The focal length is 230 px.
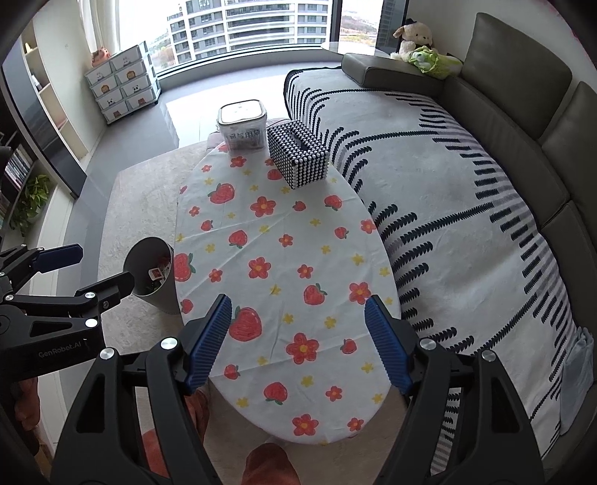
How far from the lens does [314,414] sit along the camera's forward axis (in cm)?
37.8

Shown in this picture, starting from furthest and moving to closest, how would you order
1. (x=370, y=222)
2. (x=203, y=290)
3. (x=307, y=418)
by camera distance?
(x=370, y=222) → (x=203, y=290) → (x=307, y=418)

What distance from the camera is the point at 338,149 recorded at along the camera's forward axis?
0.781 m

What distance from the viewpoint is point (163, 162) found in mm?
1287

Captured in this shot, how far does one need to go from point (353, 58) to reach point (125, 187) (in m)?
1.570

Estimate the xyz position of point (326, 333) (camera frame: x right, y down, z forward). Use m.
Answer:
(0.061, 0.201, 0.465)

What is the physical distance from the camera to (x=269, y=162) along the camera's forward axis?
0.702 m

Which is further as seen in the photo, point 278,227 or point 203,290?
point 278,227

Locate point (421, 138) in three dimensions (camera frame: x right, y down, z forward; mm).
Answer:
(475, -392, 733)

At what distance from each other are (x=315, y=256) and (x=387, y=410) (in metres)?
0.712

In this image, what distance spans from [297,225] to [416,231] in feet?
1.058

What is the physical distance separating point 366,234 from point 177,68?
115.14 inches

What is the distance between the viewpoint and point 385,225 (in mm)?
628

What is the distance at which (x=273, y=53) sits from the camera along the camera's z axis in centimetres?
202.7

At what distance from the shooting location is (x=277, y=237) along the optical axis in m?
0.574

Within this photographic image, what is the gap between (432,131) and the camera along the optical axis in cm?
76.8

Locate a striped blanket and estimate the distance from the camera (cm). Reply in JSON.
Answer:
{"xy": [466, 194], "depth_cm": 60.9}

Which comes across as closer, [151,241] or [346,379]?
[346,379]
